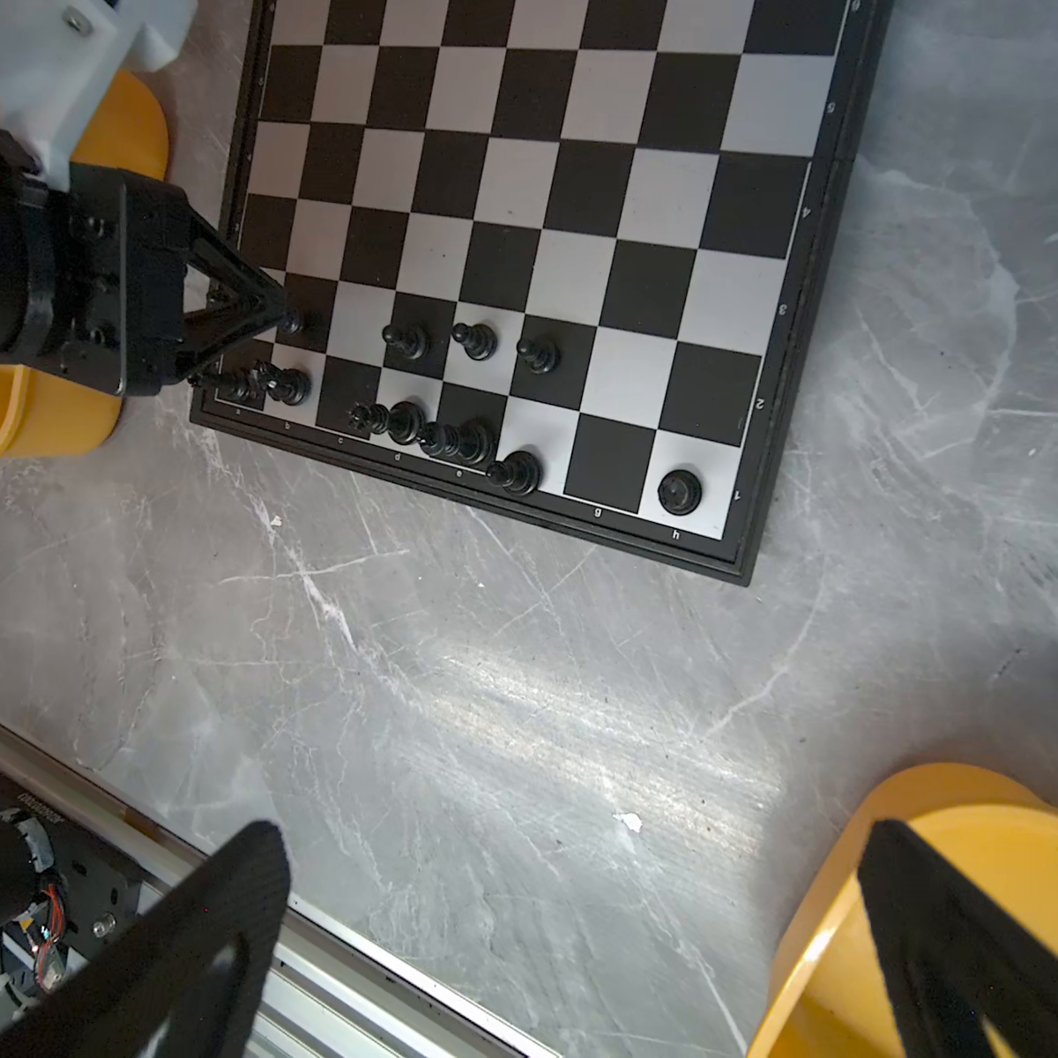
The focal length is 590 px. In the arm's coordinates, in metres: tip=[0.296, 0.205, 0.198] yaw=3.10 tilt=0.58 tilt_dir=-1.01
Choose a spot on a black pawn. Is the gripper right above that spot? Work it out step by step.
Black pawn: pixel (477, 339)
Spot straight below the gripper: (706, 630)
Gap right in the image ≈ -0.096 m
Gap up in the image ≈ 0.122 m
Image right, in the arm's axes = (cos(yaw), sin(yaw)) = (cos(3.10), sin(3.10)) = (-0.999, 0.042)
Image up, in the arm's axes = (-sin(yaw), cos(yaw)) = (-0.042, -0.999)
Move = gap right × image right + gap up × image up = -0.096 × (-0.999, 0.042) + 0.122 × (-0.042, -0.999) = (0.091, -0.126) m
New position = tip + move = (0.296, 0.205) + (0.091, -0.126) = (0.387, 0.079) m
Length of the move = √(0.091² + (-0.126)²) = 0.155 m
Lined up (within 0.02 m)? 0.155 ≥ 0.02, so no
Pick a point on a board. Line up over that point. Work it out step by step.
Board: pixel (570, 174)
Spot straight below the gripper: (706, 630)
Gap right in the image ≈ -0.056 m
Gap up in the image ≈ 0.191 m
Image right, in the arm's axes = (cos(yaw), sin(yaw)) = (cos(3.10), sin(3.10)) = (-0.999, 0.042)
Image up, in the arm's axes = (-sin(yaw), cos(yaw)) = (-0.042, -0.999)
Move = gap right × image right + gap up × image up = -0.056 × (-0.999, 0.042) + 0.191 × (-0.042, -0.999) = (0.048, -0.193) m
New position = tip + move = (0.296, 0.205) + (0.048, -0.193) = (0.344, 0.012) m
Length of the move = √(0.048² + (-0.193)²) = 0.199 m
Lined up before the move (within 0.02 m)? 0.199 ≥ 0.02, so no
